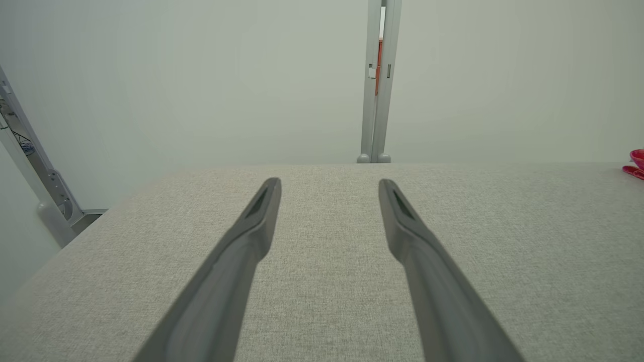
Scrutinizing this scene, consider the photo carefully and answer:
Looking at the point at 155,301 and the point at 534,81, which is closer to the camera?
the point at 155,301

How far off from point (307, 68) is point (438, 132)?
43.0cm

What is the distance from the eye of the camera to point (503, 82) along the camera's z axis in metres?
0.669

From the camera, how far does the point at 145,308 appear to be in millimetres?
207

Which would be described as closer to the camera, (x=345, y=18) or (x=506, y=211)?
(x=506, y=211)

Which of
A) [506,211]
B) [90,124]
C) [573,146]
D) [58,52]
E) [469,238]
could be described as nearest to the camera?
[469,238]

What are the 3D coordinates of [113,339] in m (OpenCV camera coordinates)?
(-0.165, 0.133, 0.185)

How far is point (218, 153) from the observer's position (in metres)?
0.747

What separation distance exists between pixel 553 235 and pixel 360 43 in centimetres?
55.7

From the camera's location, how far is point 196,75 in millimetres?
639

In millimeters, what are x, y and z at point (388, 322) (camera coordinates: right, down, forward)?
(52, 117, 190)

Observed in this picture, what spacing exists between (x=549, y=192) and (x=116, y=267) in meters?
0.550

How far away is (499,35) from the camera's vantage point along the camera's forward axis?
0.613m

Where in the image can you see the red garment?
[640,161]

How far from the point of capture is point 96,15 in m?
0.559

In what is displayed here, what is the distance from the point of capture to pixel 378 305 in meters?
0.202

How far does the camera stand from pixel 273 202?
0.093 meters

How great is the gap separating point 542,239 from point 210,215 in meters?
0.383
